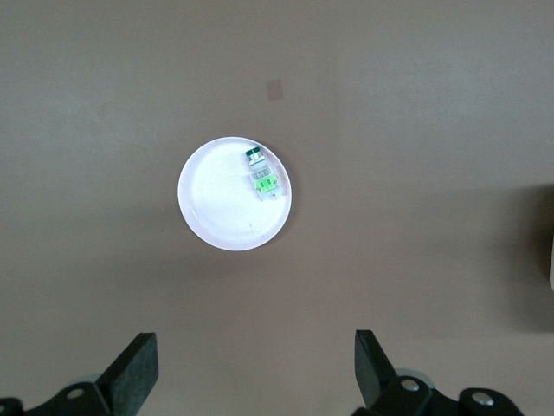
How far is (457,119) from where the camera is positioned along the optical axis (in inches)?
20.22

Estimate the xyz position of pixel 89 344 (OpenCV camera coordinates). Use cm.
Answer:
(-36.3, 25.3, 63.4)

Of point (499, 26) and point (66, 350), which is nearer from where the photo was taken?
point (499, 26)

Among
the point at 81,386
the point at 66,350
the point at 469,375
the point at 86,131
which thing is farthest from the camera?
the point at 66,350

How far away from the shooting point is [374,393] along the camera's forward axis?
11.9cm

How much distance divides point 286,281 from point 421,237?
0.238 m

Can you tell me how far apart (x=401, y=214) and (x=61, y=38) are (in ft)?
2.016

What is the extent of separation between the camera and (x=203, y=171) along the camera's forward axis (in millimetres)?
552

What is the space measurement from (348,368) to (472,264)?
284 mm

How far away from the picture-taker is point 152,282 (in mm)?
601

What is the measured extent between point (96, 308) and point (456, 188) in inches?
26.19

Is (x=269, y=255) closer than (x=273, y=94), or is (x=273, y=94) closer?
(x=273, y=94)

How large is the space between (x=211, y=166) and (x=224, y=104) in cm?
10.1

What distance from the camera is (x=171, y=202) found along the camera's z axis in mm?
569

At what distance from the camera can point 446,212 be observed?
0.543 metres

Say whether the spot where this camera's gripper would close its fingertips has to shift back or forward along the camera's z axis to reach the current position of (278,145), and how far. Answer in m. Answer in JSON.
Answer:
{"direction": "forward", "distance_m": 0.375}

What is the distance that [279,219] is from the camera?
55.3 centimetres

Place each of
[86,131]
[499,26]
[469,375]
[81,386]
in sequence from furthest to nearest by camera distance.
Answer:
[469,375] → [86,131] → [499,26] → [81,386]

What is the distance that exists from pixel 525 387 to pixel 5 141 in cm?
100.3

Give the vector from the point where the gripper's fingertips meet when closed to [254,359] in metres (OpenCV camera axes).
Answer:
(-0.036, 0.210, 0.453)

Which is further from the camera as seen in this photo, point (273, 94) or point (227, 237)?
point (227, 237)

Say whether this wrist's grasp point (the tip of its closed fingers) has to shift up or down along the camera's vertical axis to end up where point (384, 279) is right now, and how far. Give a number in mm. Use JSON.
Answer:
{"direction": "down", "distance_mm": 53}

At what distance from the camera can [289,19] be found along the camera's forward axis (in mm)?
501

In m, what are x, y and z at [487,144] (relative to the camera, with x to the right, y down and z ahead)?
(0.324, -0.105, 0.518)

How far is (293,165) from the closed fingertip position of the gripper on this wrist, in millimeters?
405

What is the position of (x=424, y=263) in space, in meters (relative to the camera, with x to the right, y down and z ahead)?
(0.243, 0.088, 0.562)

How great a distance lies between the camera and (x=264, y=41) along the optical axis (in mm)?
510
